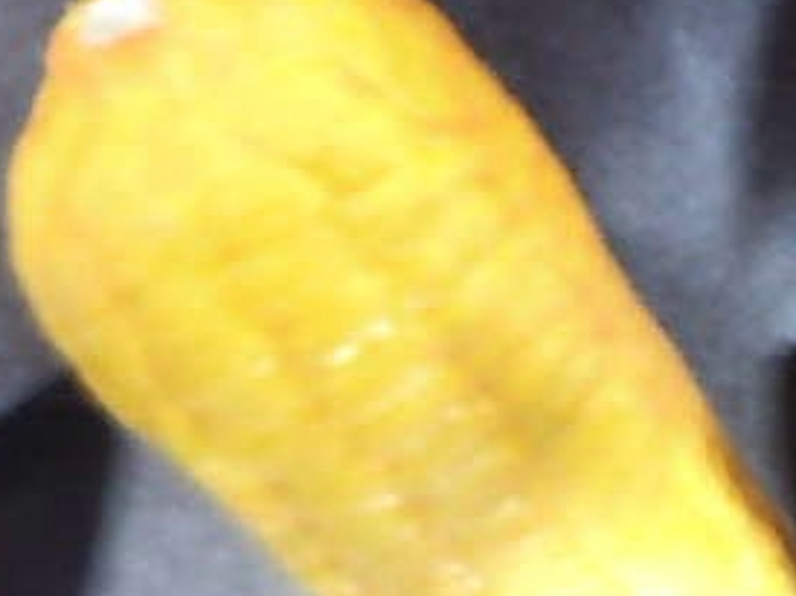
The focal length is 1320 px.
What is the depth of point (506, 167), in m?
0.10
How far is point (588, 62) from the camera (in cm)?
14.4
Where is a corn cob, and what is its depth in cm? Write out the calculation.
Pixel: (370, 385)
Opposite edges: (288, 571), (635, 293)
Size in the image = sqrt((635 - 288)**2 + (571 - 293)**2) = 445 px
True size ~ 3.6 cm
Distance from the camera = focal length * true size / size in the image = 1320 * 3.6 / 445 = 10.7 cm
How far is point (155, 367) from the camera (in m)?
0.10
